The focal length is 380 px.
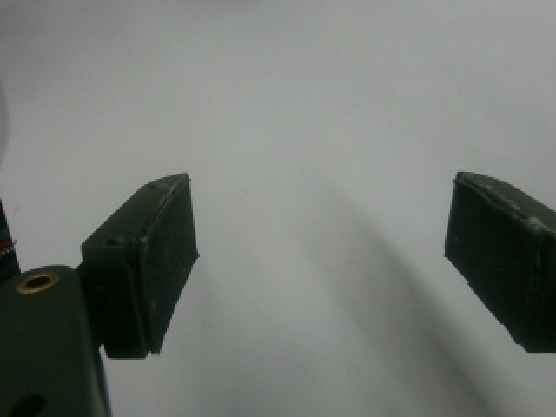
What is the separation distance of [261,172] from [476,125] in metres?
0.093

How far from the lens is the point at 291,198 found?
0.523ft

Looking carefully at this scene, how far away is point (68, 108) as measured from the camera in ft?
0.749

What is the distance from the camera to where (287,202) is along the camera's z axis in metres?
0.159

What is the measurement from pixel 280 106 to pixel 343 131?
0.116 feet

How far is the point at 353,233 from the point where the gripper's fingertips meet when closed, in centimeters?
3.7

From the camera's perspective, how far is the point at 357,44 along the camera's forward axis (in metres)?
0.188

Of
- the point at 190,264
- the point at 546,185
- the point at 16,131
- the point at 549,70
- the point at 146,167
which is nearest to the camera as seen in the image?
the point at 190,264

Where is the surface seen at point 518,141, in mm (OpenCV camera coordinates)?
(94, -26, 143)

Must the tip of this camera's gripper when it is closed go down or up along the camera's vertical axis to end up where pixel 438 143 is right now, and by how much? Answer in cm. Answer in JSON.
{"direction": "up", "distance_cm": 3.3}

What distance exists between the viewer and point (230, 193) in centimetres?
16.9

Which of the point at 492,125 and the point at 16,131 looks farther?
the point at 16,131

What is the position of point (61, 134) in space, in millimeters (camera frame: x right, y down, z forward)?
(-123, -42, 220)

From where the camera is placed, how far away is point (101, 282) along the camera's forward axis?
0.072 meters

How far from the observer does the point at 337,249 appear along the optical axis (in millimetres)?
144

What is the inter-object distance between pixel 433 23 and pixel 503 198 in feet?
0.452

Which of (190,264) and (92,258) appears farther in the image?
(190,264)

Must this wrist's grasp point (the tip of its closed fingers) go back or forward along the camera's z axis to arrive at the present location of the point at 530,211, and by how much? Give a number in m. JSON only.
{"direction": "back", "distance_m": 0.038}

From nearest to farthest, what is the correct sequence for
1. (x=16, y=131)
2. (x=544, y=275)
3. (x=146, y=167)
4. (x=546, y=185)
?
1. (x=544, y=275)
2. (x=546, y=185)
3. (x=146, y=167)
4. (x=16, y=131)

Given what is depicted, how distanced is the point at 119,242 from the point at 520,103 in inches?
6.25

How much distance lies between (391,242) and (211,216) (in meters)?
0.077

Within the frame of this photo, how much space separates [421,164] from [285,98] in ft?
0.243

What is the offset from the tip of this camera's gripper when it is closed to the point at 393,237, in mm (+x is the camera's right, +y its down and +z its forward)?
(29, 4, 28)

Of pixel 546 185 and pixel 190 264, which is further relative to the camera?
pixel 546 185

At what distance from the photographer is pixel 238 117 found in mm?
188

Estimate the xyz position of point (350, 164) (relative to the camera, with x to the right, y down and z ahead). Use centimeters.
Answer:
(3.1, -1.9, 15.9)

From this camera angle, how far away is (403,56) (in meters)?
0.177
